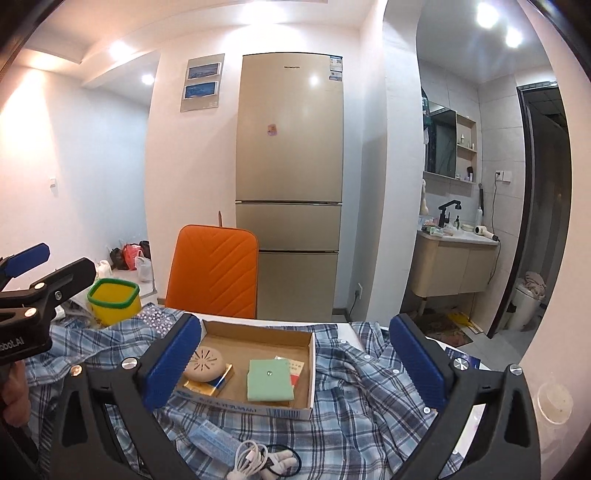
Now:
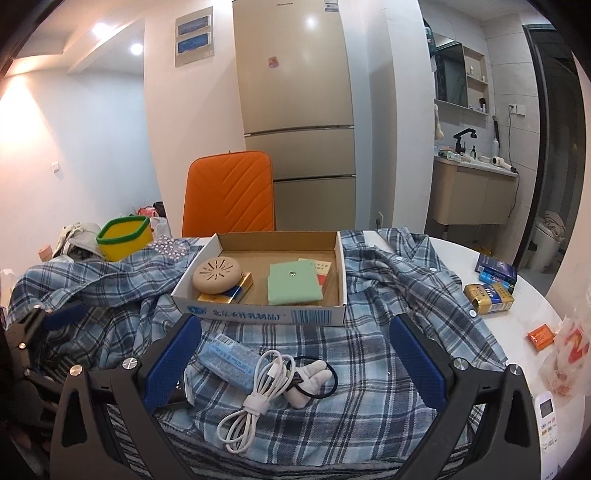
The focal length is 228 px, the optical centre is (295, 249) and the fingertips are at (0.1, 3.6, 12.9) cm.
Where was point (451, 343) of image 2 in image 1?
[400, 438]
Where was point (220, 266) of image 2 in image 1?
[205, 356]
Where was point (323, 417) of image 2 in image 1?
out of view
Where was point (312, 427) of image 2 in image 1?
out of view
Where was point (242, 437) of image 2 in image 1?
out of view
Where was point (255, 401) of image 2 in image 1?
[236, 477]
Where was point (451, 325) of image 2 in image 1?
[402, 424]
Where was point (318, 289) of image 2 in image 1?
[290, 389]
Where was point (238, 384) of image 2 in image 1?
[221, 461]
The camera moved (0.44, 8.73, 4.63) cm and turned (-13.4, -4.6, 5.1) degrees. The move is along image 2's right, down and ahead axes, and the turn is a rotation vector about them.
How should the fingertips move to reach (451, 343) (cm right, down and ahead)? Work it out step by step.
Same point in image 1: (400, 438)
Lens distortion: too large to triangulate
Depth ≈ 20.3 cm
Right of the camera ≈ 18.3 cm
Down from the camera ≈ 11.0 cm
Offset = (right, down, depth) - fingertips = (18.3, 11.0, 20.3) - (0.1, 3.6, 12.9) = (18.2, 7.4, 7.4) cm
Would closing now pinch that exact spot? no
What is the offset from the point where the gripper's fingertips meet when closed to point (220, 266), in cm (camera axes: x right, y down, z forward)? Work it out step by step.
Same point in image 1: (205, 356)
Lens distortion: too large to triangulate
Depth ≈ 34.6 cm
Right of the camera ≈ -11.8 cm
Down from the camera ≈ 2.7 cm
Offset = (right, down, depth) - fingertips = (-11.8, 2.7, 34.6) - (0.1, 3.6, 12.9) = (-11.9, -0.9, 21.7) cm
Would closing now pinch that exact spot? no
